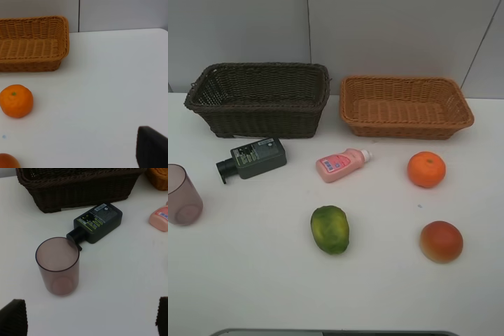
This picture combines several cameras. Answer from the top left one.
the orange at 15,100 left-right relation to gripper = left
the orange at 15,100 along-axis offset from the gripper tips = 28 centimetres
